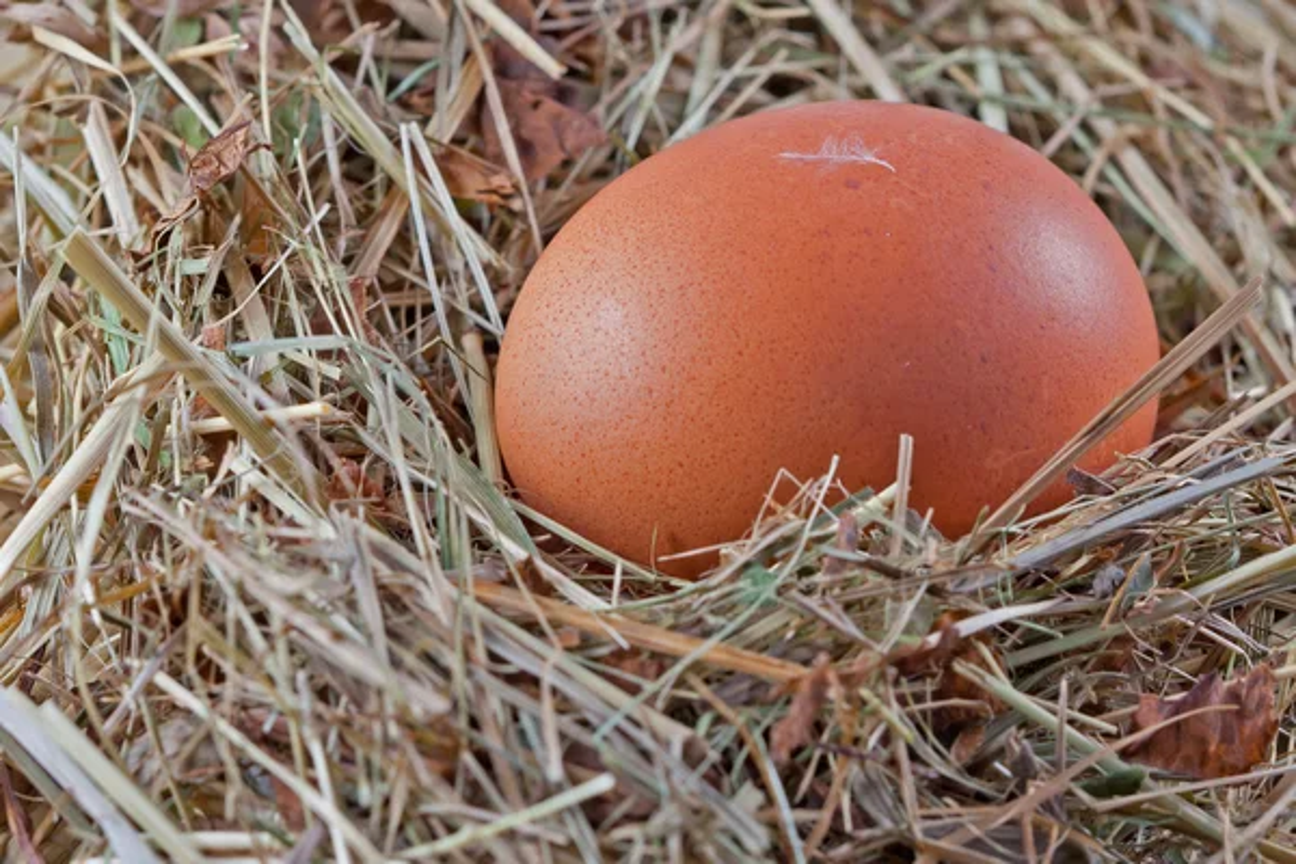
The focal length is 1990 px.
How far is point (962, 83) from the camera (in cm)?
24.7
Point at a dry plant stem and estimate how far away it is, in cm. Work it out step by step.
Pixel: (638, 633)
Edges: (474, 590), (806, 672)
Size in the image = √((806 − 474)² + (672 − 590)²) = 342 px
Actual size ≈ 2.7 cm
Distance = focal length × actual size / size in the image = 1990 × 2.7 / 342 = 15.7 cm
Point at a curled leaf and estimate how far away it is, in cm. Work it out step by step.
Pixel: (1210, 729)
Edges: (1128, 750), (1273, 707)
Size in the image = √((1273 − 1128)² + (750 − 707)²) = 151 px
Actual size ≈ 1.2 cm
Distance = focal length × actual size / size in the image = 1990 × 1.2 / 151 = 15.8 cm
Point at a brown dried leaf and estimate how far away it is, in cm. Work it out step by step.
Pixel: (536, 115)
Edges: (493, 48), (567, 158)
Size in the image = √((567 − 493)² + (158 − 48)²) = 133 px
Actual size ≈ 1.5 cm
Distance = focal length × actual size / size in the image = 1990 × 1.5 / 133 = 22.4 cm
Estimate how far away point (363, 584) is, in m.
0.154
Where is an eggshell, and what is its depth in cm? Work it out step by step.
Pixel: (815, 329)
Edges: (497, 394), (1132, 264)
Size in the image = √((1132 − 497)² + (394 − 264)²) = 648 px
Actual size ≈ 5.7 cm
Distance = focal length × actual size / size in the image = 1990 × 5.7 / 648 = 17.5 cm
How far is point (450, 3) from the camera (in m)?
0.226
